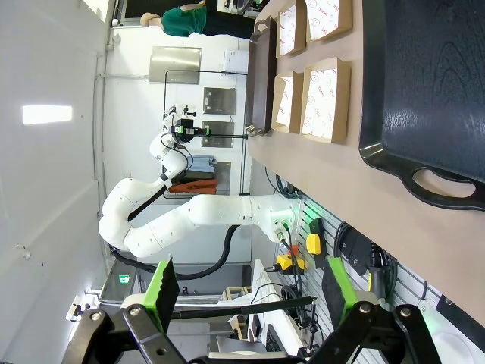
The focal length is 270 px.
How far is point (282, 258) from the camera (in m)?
0.93
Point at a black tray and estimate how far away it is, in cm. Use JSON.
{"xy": [423, 91], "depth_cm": 25.3}
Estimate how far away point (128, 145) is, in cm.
414.8
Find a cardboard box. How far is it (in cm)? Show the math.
Pixel: (280, 106)
Edges: (285, 132), (289, 71)
Apparent size = √((289 − 285)² + (132 − 71)²) = 61 px
Actual size ≈ 15.1 cm
Distance = focal length × actual size / apparent size = 270 × 15.1 / 61 = 66.8 cm
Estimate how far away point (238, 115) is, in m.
4.31
